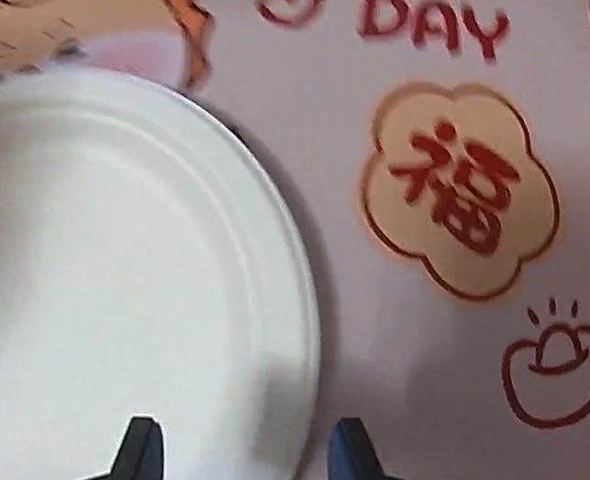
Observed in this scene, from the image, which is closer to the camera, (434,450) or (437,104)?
(434,450)

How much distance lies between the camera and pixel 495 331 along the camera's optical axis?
7.63 inches

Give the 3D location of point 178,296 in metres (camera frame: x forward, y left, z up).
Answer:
(0.193, 0.041, -0.020)

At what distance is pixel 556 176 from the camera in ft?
0.697

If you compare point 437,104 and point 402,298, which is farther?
point 437,104

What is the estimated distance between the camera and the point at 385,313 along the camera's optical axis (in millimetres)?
197

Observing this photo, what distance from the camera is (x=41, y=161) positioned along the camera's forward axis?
0.695ft

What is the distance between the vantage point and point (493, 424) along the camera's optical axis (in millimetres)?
183

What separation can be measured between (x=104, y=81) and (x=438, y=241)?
0.145 m

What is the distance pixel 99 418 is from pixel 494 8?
0.245m

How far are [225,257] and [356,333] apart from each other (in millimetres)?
53

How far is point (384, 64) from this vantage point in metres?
0.231

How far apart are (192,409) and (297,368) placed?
40 millimetres

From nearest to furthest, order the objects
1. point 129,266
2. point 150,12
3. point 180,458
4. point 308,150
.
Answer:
point 180,458 → point 129,266 → point 308,150 → point 150,12

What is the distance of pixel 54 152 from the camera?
0.698 feet

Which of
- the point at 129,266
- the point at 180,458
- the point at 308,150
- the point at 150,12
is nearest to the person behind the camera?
the point at 180,458

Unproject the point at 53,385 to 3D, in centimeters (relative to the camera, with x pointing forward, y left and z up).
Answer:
(18.2, 8.6, -5.1)

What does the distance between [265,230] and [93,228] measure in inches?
2.63

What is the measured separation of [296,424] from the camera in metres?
0.169

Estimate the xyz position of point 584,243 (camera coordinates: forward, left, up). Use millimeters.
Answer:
(203, -116, 1)

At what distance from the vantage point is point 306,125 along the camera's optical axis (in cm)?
22.2

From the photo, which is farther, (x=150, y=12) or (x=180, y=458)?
(x=150, y=12)

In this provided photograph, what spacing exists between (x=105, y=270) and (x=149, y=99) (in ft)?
0.223
